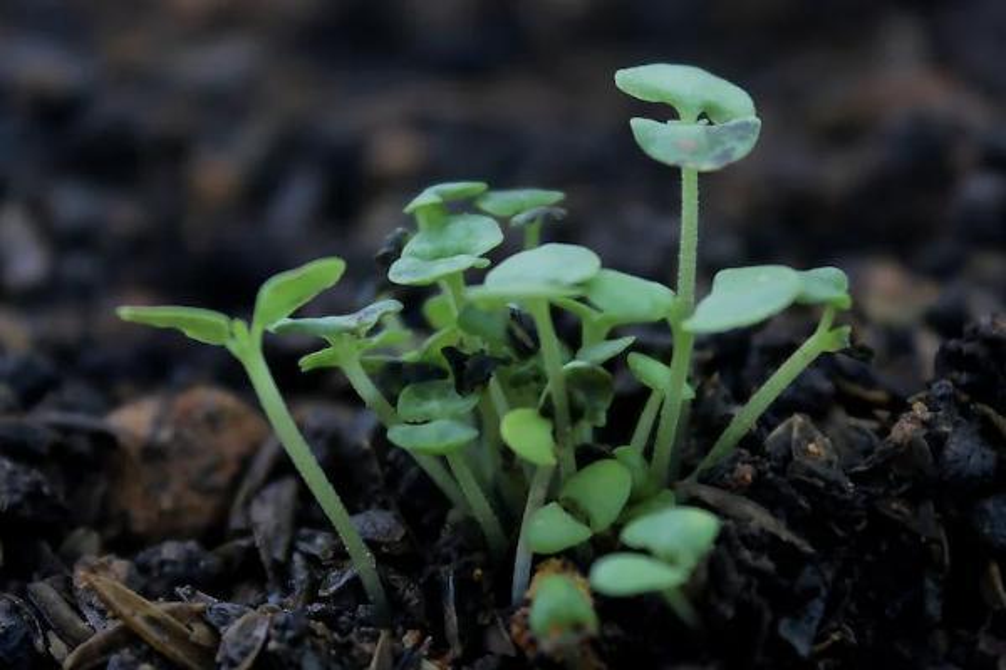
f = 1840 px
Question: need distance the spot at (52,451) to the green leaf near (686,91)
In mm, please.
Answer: 73

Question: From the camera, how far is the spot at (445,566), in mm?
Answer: 152

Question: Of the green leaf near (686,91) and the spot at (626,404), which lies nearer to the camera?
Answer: green leaf near (686,91)

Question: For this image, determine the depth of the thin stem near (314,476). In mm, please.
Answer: 146

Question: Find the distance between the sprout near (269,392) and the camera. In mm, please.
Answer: 142

